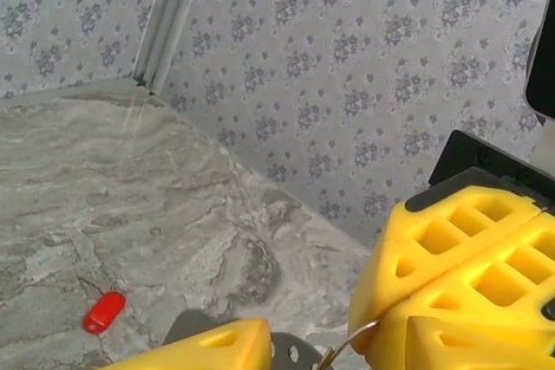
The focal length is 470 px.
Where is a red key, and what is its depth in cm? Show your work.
Position in the image: (110, 304)
Endpoints: (88, 331), (119, 293)
Apparent size = √((119 − 88)² + (331 − 293)²) = 49 px
Actual size ≈ 4.3 cm
Depth = focal length × actual size ÷ apparent size = 470 × 4.3 ÷ 49 = 41.2 cm
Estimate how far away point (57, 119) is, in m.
0.621
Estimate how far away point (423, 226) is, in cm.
12.1
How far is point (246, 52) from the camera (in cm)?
78.8
